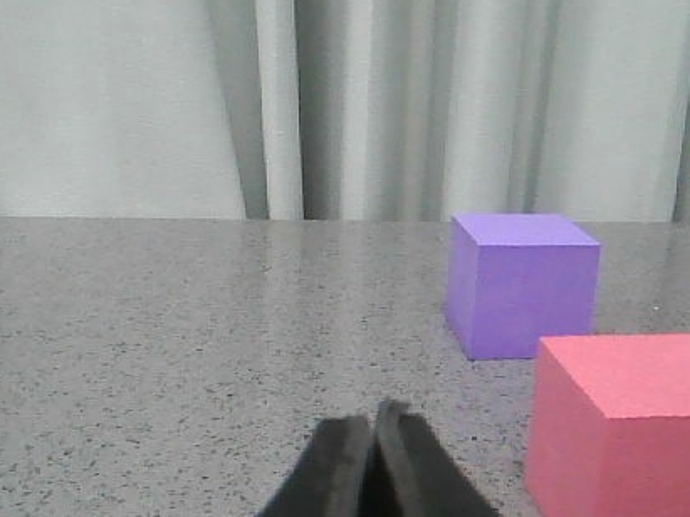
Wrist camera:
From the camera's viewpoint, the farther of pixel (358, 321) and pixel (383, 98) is pixel (383, 98).
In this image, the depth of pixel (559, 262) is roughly 39cm.
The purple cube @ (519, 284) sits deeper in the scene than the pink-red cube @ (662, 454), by 16cm.
